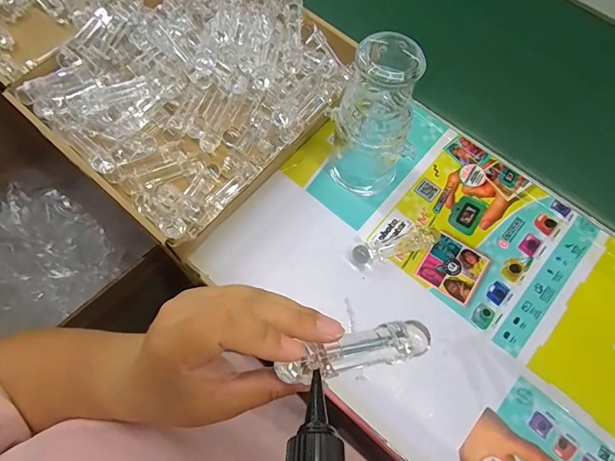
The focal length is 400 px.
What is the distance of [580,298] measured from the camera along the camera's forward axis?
42.1 cm

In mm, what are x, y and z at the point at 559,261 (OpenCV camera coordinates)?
(272, 33, 435)

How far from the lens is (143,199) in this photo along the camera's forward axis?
0.440m

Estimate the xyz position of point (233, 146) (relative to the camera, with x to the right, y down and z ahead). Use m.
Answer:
(-0.085, -0.097, 0.462)

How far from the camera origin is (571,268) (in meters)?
0.431

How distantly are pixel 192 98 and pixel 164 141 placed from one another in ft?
0.209

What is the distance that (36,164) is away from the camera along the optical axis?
0.821 metres

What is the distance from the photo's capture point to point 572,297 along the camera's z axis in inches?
16.61

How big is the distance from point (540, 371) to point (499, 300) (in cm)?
7.6

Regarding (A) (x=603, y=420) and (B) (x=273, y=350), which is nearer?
(B) (x=273, y=350)

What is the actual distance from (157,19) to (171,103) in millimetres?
90

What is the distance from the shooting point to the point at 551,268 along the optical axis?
0.433 metres

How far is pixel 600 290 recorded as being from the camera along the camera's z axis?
424 mm

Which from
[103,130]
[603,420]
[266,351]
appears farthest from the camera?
[103,130]

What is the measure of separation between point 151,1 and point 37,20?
0.592ft

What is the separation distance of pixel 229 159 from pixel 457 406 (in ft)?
1.139

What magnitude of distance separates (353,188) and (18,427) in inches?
14.39

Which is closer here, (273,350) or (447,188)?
(273,350)

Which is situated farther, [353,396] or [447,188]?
[447,188]

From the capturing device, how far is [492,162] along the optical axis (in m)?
0.476

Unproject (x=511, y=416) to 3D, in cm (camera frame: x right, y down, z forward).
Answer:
(19.3, 17.6, 38.1)

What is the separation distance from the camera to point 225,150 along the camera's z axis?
47.7 centimetres

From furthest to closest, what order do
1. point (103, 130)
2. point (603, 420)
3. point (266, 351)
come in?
point (103, 130), point (603, 420), point (266, 351)
